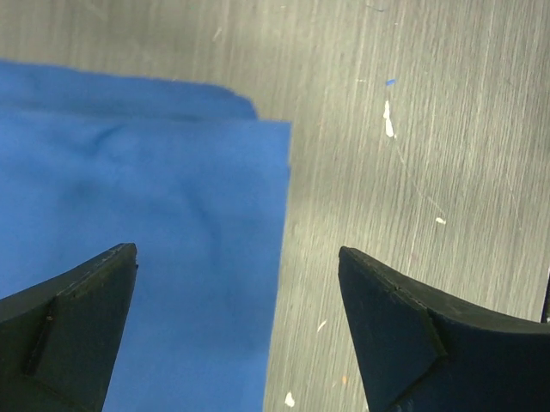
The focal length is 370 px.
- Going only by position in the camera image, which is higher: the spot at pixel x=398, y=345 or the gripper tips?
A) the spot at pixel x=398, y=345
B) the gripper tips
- B
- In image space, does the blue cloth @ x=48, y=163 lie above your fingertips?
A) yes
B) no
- A
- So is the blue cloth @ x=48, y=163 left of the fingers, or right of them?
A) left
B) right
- A
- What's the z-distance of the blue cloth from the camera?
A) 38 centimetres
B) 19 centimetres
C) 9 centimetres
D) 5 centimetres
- B
